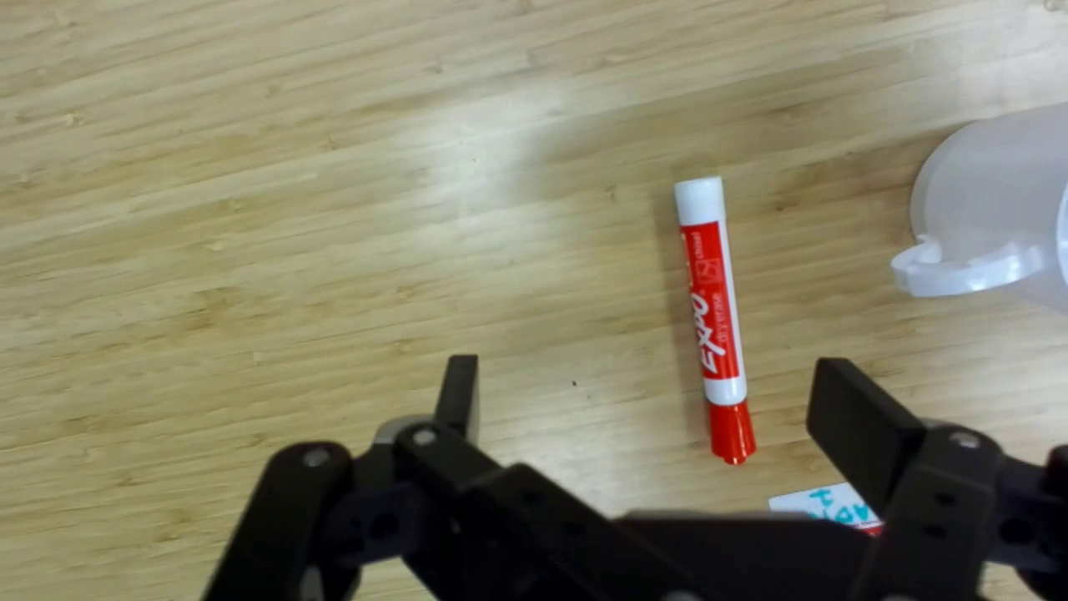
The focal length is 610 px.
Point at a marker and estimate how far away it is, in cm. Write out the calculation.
Location: (698, 193)
Edges: (697, 179), (737, 464)
Size in pixels = √((737 - 697)² + (464 - 179)²) = 288 px
Actual size ≈ 11.9 cm
Depth = focal length · actual size / size in pixels = 610 · 11.9 / 288 = 25.2 cm
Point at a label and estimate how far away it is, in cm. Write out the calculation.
Location: (702, 239)
Edges: (700, 225), (722, 379)
Size in pixels = √((722 - 700)² + (379 - 225)²) = 156 px
Actual size ≈ 6.3 cm
Depth = focal length · actual size / size in pixels = 610 · 6.3 / 156 = 24.6 cm
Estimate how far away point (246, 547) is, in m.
0.086
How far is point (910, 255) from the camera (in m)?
0.204
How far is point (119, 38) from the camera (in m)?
0.247
